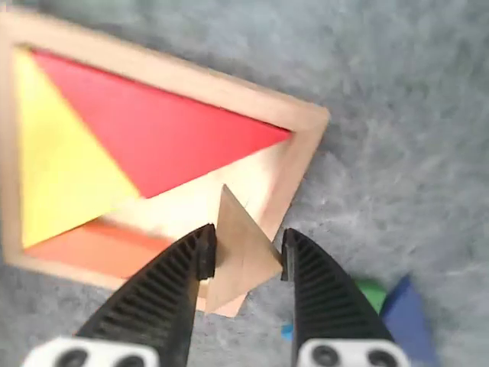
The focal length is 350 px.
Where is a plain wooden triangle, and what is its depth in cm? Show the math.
Location: (238, 257)
Edges: (217, 248), (281, 263)
Span in the image = √((281 − 217)² + (263 − 248)²) = 66 px
Physical span ≈ 2.4 cm
Distance from the camera = focal length × physical span / span in the image = 350 × 2.4 / 66 = 12.7 cm
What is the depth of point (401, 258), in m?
0.17
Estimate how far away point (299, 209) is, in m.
0.16
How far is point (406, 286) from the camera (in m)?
0.18
